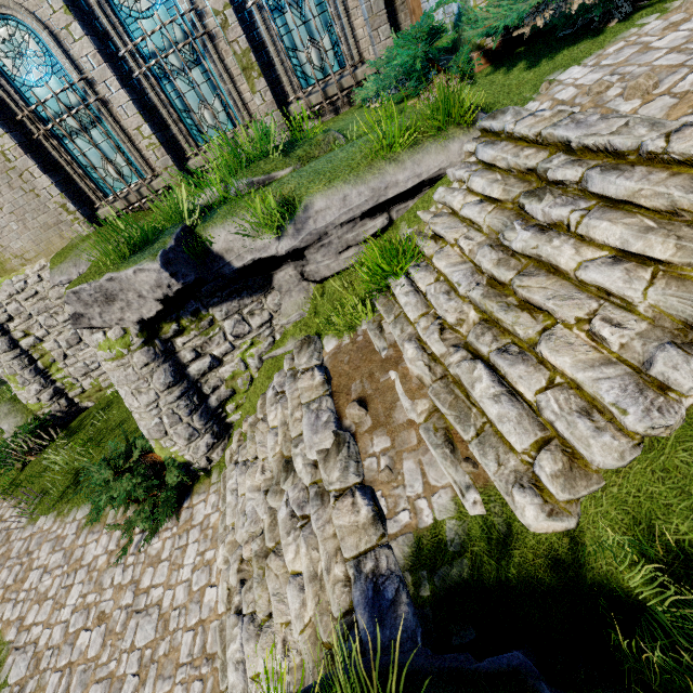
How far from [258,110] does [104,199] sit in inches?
189

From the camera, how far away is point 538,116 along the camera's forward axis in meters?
4.34

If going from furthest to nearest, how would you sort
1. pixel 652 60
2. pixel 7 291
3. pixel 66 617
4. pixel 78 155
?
pixel 7 291
pixel 78 155
pixel 66 617
pixel 652 60

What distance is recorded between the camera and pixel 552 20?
16.4 ft

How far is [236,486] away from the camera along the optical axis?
20.6 ft

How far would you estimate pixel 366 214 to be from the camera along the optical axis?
18.7 feet

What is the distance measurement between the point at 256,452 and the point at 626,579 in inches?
207

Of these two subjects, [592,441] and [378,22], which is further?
[378,22]

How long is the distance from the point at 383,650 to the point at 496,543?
124 centimetres

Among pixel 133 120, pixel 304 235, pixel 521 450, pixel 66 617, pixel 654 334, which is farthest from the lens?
pixel 133 120

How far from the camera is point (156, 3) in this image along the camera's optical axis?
744 centimetres

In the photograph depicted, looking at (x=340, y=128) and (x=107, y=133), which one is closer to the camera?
(x=340, y=128)

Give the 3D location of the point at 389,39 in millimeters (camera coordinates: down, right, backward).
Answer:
(-6942, 967, -7836)

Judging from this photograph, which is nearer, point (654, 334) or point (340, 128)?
point (654, 334)

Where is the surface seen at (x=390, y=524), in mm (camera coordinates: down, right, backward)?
(1790, 441, -3482)

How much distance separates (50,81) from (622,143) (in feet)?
37.4

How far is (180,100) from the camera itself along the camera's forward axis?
8492 millimetres

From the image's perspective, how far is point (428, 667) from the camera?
7.88ft

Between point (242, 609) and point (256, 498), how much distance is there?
1408 millimetres

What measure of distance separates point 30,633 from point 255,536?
5352 millimetres

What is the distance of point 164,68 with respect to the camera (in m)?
8.10

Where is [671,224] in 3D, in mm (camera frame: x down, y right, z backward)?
(-959, 2562, -2729)

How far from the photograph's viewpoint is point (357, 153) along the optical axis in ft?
18.5
